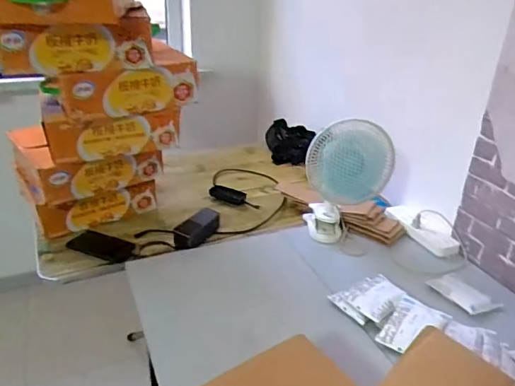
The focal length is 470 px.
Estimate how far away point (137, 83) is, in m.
1.068
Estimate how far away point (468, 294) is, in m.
1.040
